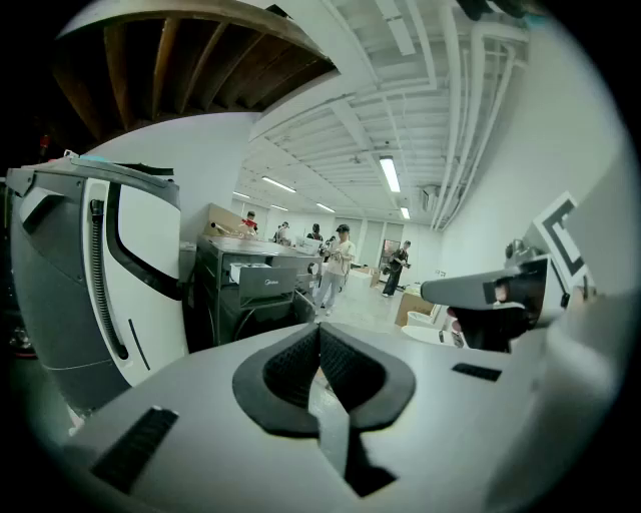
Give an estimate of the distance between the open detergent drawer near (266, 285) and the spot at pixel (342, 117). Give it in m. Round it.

approximately 1.9m

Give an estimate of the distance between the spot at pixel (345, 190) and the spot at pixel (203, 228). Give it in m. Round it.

approximately 3.8m

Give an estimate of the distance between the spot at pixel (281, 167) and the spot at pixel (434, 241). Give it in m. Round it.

approximately 5.2m

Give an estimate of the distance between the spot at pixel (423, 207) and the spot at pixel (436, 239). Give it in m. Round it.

approximately 1.6m

